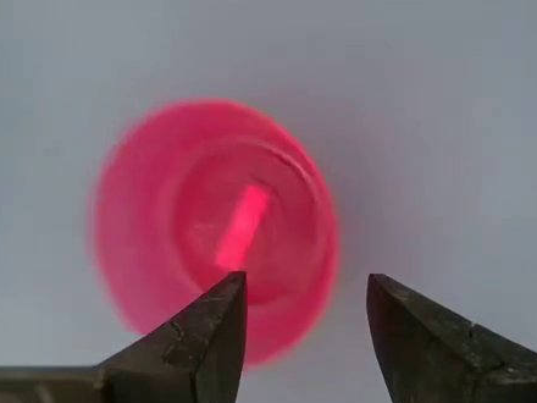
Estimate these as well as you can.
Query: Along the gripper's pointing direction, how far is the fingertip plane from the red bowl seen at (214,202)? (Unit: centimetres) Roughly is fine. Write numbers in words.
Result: ten centimetres
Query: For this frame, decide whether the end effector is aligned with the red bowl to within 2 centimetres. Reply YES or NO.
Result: NO
